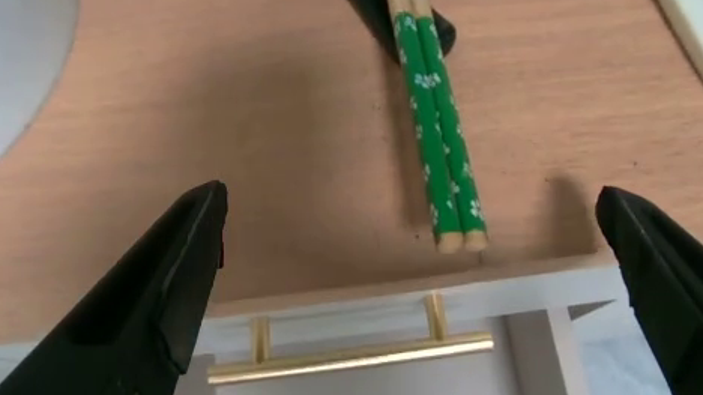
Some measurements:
1. What distance is point (164, 29) from the camera at, in millimetres?
198
2. Using depth, how far is point (386, 89) from point (484, 111), in millimetres?
36
3. Tell me the distance from the viewpoint to point (600, 260). Measure in millimetres.
146
4. Camera-to-point (484, 111) range, in millimetres?
168
